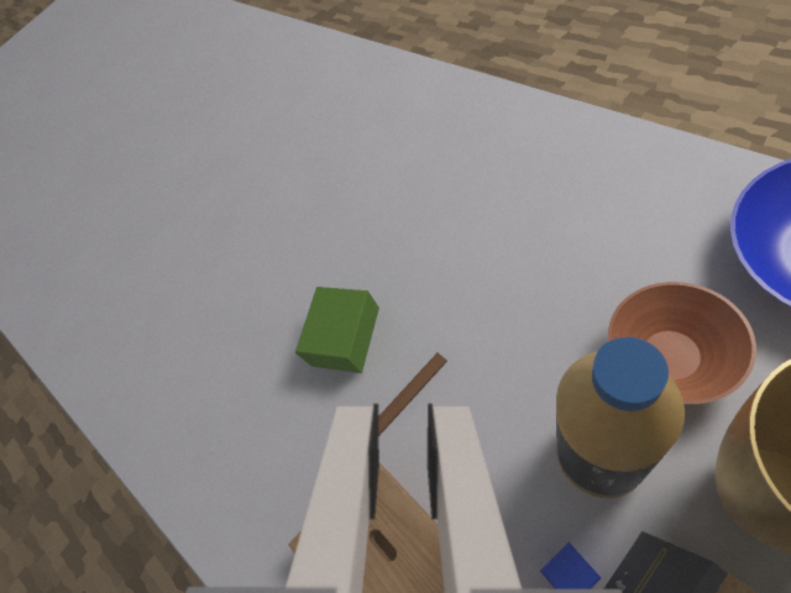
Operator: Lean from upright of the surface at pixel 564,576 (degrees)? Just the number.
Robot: 90
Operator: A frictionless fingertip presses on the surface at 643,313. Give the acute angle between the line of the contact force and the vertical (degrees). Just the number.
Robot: 49
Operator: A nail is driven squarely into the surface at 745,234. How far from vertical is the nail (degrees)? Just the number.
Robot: 46
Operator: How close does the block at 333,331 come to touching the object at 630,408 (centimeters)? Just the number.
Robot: 17
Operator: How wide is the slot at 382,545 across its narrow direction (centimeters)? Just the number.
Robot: 1
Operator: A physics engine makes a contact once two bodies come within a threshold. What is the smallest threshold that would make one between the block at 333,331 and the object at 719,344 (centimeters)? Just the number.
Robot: 20
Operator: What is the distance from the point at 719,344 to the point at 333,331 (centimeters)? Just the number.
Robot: 29
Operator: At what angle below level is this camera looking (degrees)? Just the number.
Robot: 58
